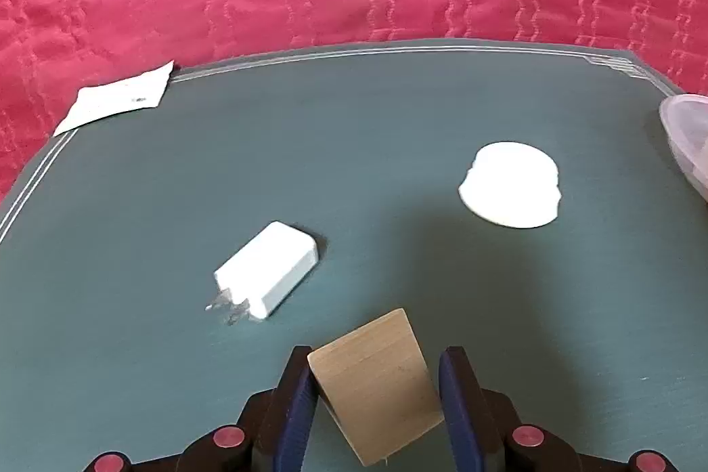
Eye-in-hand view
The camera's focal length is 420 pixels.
Hey, how wide's the plain wooden block near (373, 379)?
A. 0.015 m
B. 0.029 m
Answer:
B.
distance from camera to the plain wooden block near (373, 379)?
A. 0.107 m
B. 0.523 m
C. 0.182 m
D. 0.308 m
Answer:
A.
What distance separates the plain wooden block near (373, 379) from the white card near (141, 91)?
A. 0.844 m
B. 1.560 m
C. 0.456 m
D. 2.885 m
Answer:
C.
Guess how far the white card near (141, 91) is from the lens.
A. 1.801 m
B. 0.399 m
C. 0.848 m
Answer:
B.
